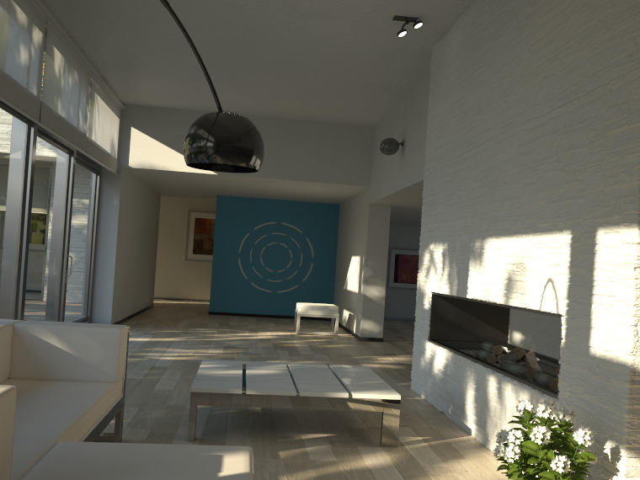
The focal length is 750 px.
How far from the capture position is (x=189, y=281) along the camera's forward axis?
17.5 meters

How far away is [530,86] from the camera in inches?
166

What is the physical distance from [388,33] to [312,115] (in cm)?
386

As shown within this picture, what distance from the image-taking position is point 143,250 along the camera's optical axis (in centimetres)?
1302

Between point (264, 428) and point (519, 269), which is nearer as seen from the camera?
point (519, 269)

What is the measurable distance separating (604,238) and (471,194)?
2.02 metres

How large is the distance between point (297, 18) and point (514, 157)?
2.59 metres

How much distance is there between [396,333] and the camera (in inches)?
475

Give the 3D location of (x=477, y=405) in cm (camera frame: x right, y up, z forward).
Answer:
(101, -106, 471)

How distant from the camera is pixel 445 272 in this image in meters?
5.73

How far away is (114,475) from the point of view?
7.52 feet

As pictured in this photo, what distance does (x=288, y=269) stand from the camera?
1394 cm

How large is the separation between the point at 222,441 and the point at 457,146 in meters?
2.80

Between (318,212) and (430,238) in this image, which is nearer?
(430,238)

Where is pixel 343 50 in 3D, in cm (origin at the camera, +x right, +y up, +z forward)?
(22, 176, 700)

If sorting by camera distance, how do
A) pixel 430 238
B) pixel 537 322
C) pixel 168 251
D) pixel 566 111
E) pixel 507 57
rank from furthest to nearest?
pixel 168 251
pixel 537 322
pixel 430 238
pixel 507 57
pixel 566 111

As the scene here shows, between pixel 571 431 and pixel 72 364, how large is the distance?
247 cm

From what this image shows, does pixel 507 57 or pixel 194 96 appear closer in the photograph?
pixel 507 57

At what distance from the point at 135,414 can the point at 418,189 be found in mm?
4473

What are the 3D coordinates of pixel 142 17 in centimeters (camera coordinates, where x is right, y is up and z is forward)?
(-150, 189, 646)

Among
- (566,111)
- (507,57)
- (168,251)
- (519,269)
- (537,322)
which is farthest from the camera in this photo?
(168,251)

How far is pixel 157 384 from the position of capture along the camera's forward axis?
6.08 metres

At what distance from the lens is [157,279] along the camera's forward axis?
57.3 ft
